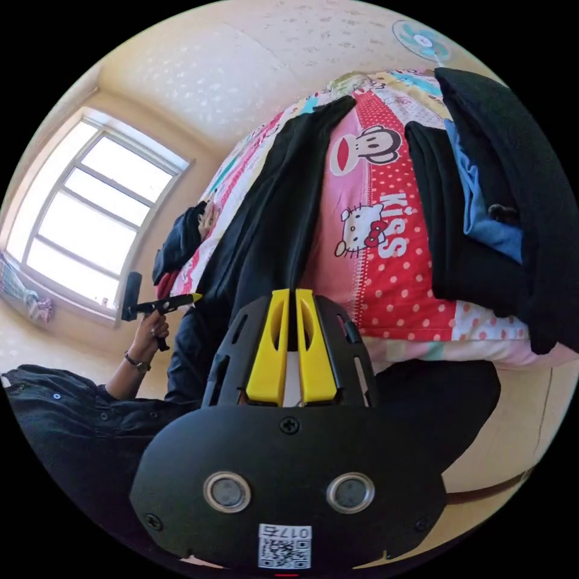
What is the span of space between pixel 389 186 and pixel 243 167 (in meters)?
0.740

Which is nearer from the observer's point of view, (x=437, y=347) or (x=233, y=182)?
(x=437, y=347)

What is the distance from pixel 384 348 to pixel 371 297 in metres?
0.053

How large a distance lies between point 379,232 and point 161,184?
206.8cm

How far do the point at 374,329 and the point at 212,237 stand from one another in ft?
1.777

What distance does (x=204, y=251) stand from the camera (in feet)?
1.633

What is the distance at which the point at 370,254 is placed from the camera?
173 mm

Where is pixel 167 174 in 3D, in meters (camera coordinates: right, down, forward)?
(-1.297, -1.284, 1.233)

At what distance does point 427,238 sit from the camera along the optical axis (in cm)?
13.4

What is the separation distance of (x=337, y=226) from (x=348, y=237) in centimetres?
2.8

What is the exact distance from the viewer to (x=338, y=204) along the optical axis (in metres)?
0.229

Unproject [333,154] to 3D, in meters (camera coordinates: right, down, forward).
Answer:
(0.095, -0.314, 0.293)

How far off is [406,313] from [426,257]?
6.0 cm

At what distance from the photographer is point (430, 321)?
12.3 centimetres

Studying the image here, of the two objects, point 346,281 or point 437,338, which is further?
point 346,281

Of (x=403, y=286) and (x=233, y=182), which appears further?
(x=233, y=182)

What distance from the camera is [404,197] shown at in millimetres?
163

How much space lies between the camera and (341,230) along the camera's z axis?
0.685ft

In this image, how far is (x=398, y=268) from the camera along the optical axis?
0.496 ft

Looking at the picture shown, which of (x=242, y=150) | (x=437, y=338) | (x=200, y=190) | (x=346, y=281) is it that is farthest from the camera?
(x=200, y=190)

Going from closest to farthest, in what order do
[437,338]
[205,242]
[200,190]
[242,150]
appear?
[437,338] < [205,242] < [242,150] < [200,190]

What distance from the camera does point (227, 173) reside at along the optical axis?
2.731ft

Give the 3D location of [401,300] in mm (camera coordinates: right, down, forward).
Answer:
(107, 4, 143)
